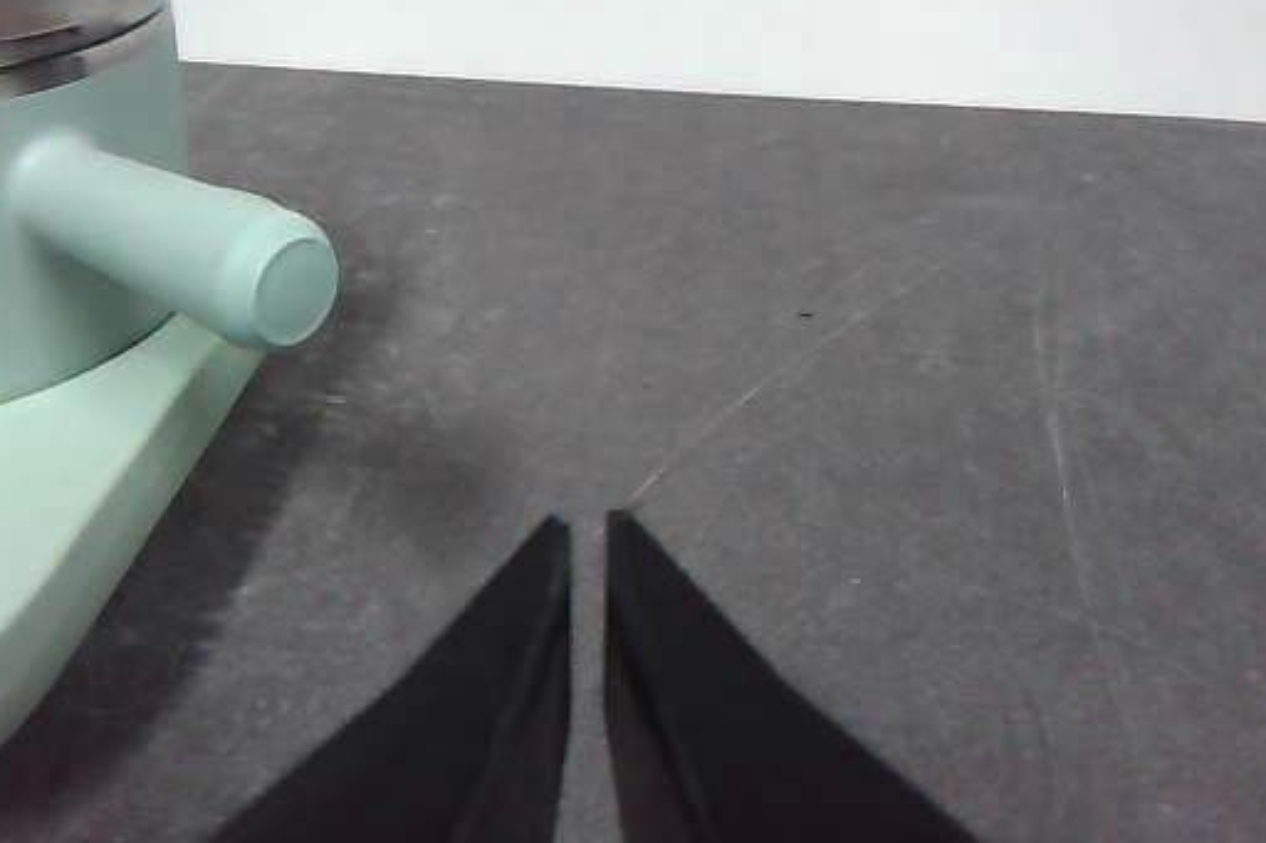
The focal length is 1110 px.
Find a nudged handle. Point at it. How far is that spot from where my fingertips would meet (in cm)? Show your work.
Where the fingertips would meet: at (592, 553), depth ≈ 12.3 cm
Nudged handle: at (221, 253), depth ≈ 23.4 cm
Forward = object depth − fingertip depth = 23.4 − 12.3 = 11.1 cm
Right of the fingertips ≈ -7.7 cm
Down from the fingertips ≈ -3.6 cm
Total distance = √(forward² + right² + down²) = √(11.1² + (-7.7)² + (-3.6)²) = 14.0 cm
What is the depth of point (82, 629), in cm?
25.8
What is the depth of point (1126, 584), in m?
0.325
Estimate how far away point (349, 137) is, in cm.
62.5
